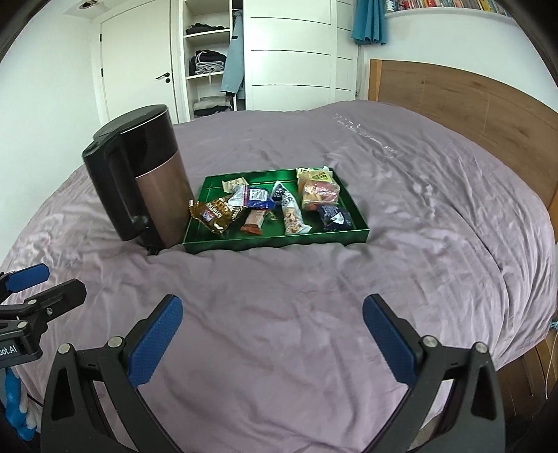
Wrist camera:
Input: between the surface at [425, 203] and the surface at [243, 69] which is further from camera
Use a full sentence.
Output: Comparing how far the surface at [425, 203] and the surface at [243, 69] are from the camera, the farther is the surface at [243, 69].
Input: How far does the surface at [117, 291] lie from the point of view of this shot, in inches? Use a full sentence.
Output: The surface at [117, 291] sits 9.8 in from the camera.
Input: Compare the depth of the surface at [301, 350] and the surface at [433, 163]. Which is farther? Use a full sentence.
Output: Comparing the surface at [433, 163] and the surface at [301, 350], the more distant object is the surface at [433, 163].
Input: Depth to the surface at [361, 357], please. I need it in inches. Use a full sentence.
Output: From where the picture was taken, the surface at [361, 357] is about 7.7 in away.
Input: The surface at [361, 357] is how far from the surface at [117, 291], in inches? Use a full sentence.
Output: The direct distance between the surface at [117, 291] and the surface at [361, 357] works out to 13.4 in.
